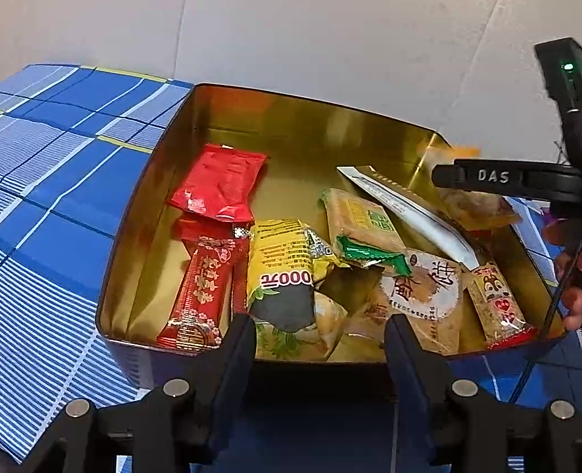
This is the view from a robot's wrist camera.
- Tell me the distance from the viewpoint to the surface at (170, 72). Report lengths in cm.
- 44 cm
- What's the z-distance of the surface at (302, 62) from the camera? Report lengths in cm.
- 41 cm
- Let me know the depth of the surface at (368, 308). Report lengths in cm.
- 20 cm
